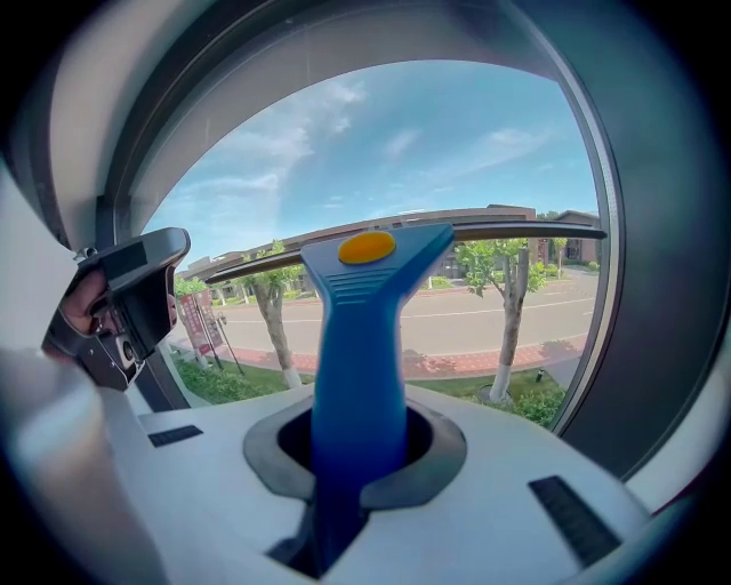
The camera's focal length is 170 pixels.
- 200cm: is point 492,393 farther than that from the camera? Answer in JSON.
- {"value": true}
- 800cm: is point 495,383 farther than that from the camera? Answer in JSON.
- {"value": false}
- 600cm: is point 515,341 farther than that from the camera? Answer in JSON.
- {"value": false}
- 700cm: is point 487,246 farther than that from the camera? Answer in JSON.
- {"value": false}
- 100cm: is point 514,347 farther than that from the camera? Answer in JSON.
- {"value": true}
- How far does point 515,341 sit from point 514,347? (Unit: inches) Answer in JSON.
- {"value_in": 6.9}
